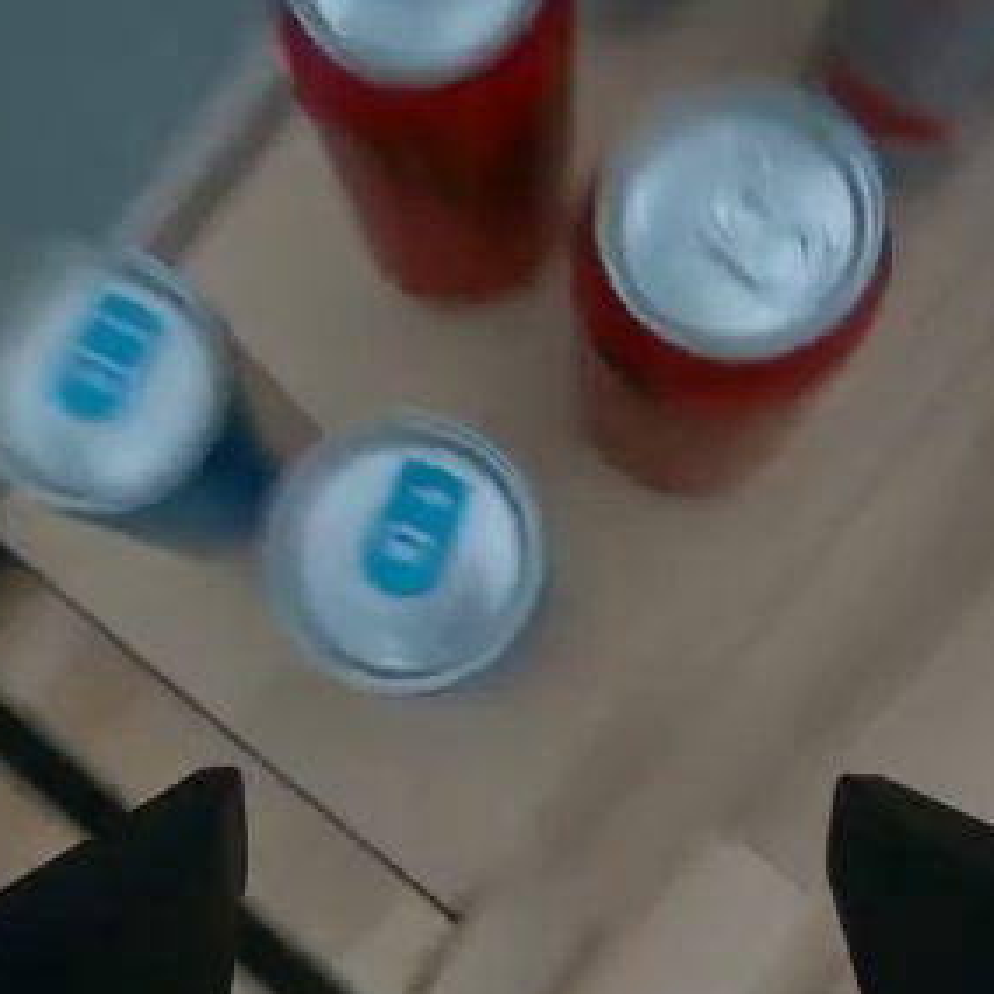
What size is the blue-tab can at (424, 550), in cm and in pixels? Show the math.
Physical span ~ 5.0 cm
Edge pixels: (273, 601), (536, 513)
Span in pixels = sqrt((536 - 273)**2 + (601 - 513)**2) = 277 px
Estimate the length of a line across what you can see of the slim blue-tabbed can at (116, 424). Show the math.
Physical span ~ 4.9 cm
Edge pixels: (85, 516), (170, 271)
Span in pixels = sqrt((170 - 85)**2 + (516 - 271)**2) = 259 px
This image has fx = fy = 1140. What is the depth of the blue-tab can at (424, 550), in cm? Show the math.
Depth = focal length * physical span / span in pixels = 1140 * 5.0 / 277 = 20.6 cm
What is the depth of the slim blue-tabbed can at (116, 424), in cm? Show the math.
Depth = focal length * physical span / span in pixels = 1140 * 4.9 / 259 = 21.6 cm
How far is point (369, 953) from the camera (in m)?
0.381
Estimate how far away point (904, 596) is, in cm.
36.9
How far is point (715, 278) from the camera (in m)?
0.212
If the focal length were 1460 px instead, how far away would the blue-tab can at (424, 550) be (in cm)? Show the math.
Depth = focal length * physical span / span in pixels = 1460 * 5.0 / 277 = 26.4 cm
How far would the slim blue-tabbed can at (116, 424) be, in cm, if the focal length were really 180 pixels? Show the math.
Depth = focal length * physical span / span in pixels = 180 * 4.9 / 259 = 3.4 cm
